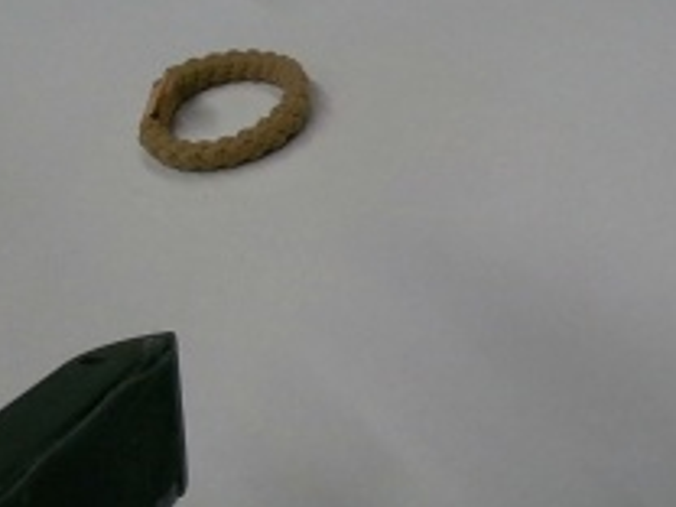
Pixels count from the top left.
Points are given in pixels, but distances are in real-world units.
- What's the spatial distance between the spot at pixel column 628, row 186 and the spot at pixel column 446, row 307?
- Approximately 5.8 centimetres
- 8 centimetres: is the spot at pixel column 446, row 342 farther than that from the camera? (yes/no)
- Yes
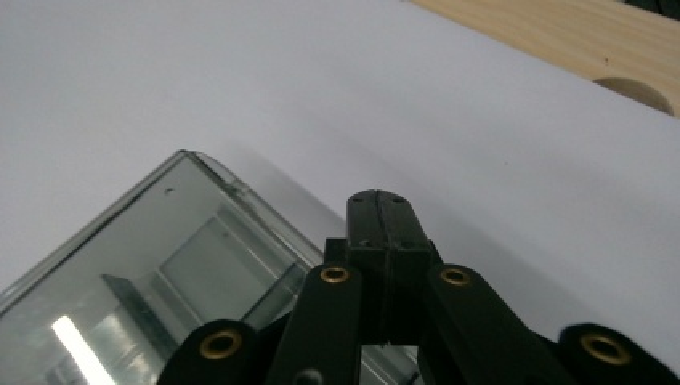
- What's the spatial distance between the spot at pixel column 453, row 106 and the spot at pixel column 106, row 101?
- Approximately 22.0 centimetres
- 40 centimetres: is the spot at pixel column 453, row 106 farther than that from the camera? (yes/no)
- No
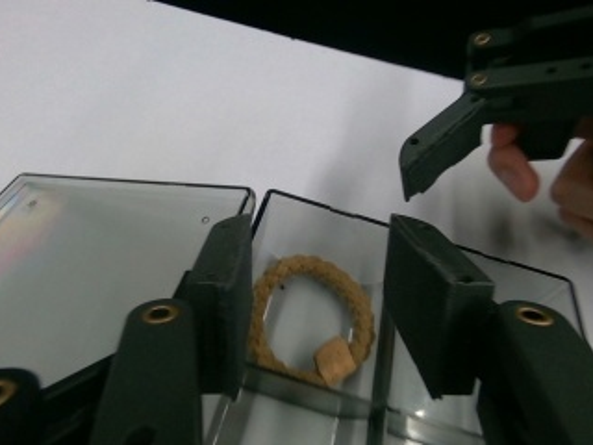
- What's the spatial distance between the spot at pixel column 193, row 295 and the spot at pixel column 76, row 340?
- Approximately 10.7 centimetres
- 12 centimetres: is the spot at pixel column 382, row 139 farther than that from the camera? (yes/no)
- Yes
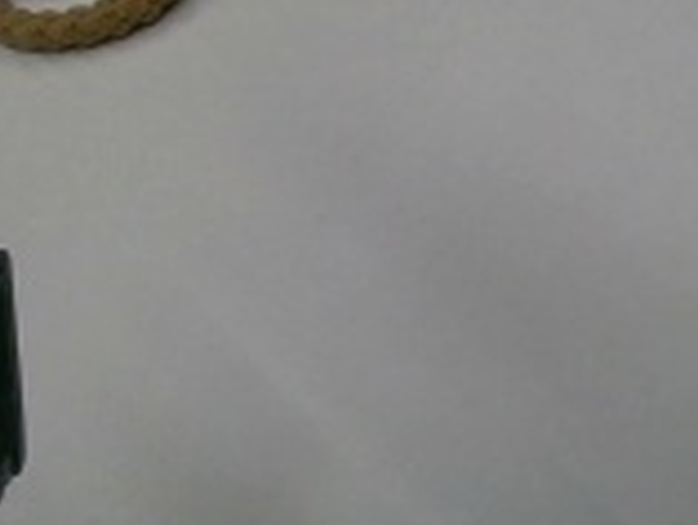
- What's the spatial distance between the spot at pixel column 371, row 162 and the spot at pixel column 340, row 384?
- Approximately 4.6 centimetres
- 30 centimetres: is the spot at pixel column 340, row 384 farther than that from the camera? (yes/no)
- No
